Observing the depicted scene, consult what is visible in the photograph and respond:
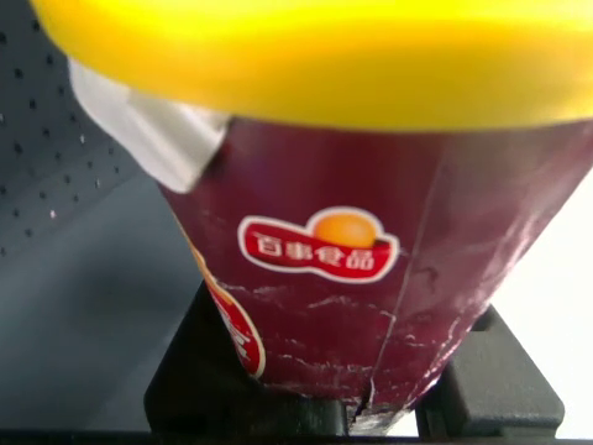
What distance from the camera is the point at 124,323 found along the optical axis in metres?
0.303

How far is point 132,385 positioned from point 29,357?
79 mm

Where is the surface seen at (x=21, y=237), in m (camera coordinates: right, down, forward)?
(-0.231, 0.013, 0.331)

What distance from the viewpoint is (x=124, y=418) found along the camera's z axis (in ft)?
0.843

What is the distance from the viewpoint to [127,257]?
13.61 inches

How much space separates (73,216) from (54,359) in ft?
0.461

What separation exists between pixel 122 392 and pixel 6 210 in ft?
0.563

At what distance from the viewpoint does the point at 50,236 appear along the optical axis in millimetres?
352

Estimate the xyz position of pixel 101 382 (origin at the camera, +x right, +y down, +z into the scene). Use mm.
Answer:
(-135, 110, 271)

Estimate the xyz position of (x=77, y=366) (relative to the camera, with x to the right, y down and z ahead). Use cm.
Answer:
(-15.5, 10.2, 27.8)

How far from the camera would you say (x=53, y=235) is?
1.159ft

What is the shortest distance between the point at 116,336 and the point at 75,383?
0.040 meters

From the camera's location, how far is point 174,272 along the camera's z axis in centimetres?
34.0

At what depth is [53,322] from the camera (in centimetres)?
29.8

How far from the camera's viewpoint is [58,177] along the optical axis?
1.110ft

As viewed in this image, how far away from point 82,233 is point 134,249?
5.2cm

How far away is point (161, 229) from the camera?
37.2cm
